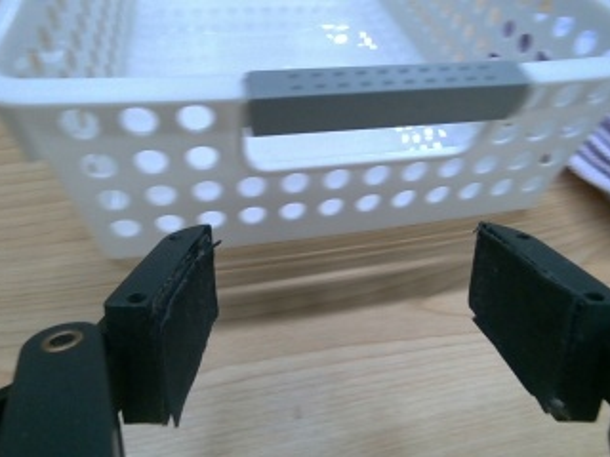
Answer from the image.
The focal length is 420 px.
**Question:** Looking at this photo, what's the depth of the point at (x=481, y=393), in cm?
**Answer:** About 14.6 centimetres.

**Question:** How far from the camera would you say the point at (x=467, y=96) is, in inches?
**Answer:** About 4.6 inches.

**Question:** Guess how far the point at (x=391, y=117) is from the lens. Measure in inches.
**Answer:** About 4.7 inches.

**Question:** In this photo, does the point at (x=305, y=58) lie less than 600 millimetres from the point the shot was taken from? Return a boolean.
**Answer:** True

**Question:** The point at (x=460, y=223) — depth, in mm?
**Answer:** About 193 millimetres.

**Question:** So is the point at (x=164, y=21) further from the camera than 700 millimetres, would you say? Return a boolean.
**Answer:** False

